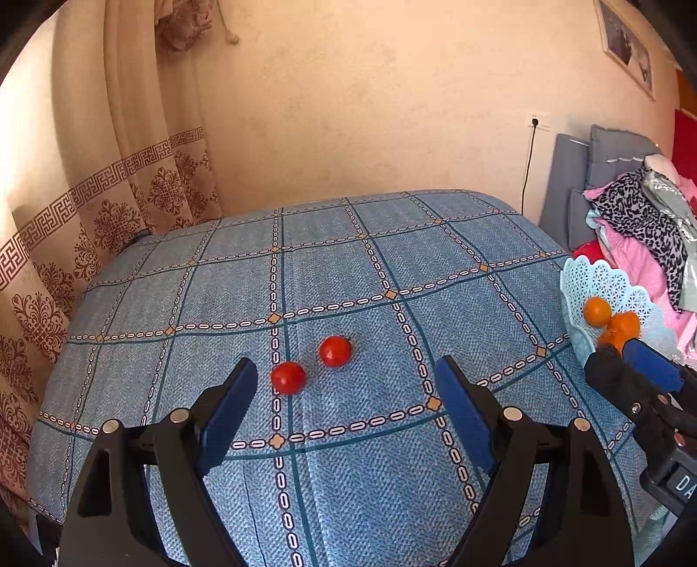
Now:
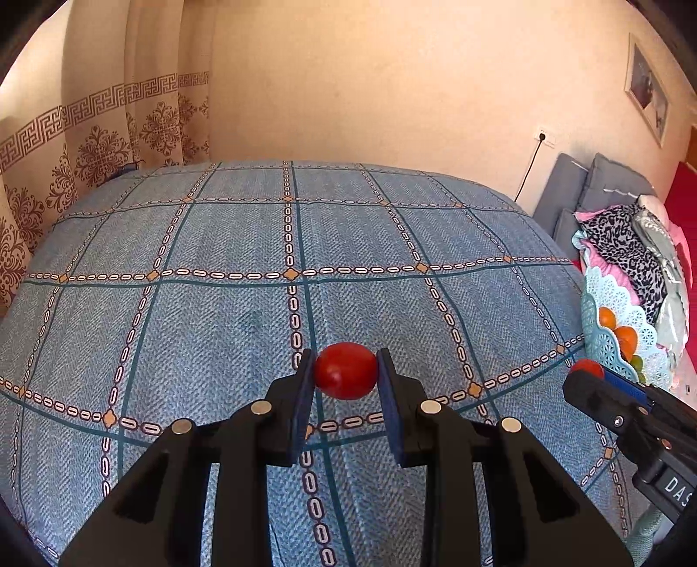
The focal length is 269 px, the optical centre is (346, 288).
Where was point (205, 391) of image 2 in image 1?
hidden
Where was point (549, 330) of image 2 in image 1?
[528, 334]
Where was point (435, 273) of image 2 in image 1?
[404, 297]
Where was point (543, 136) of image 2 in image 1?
[535, 121]
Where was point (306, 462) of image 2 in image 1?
[279, 465]
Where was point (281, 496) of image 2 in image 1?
[260, 490]
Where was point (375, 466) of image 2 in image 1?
[333, 470]
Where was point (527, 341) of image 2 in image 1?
[500, 349]
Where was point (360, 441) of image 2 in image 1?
[321, 449]
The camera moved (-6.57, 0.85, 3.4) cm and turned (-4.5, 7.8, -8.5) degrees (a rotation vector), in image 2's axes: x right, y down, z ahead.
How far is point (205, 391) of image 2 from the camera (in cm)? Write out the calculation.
Same point in image 1: hidden, so can't triangulate
Depth: about 14.1 cm
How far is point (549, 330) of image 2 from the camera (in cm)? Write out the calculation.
Same point in image 1: (528, 334)
Lens distortion: too large to triangulate
Depth: about 21.9 cm
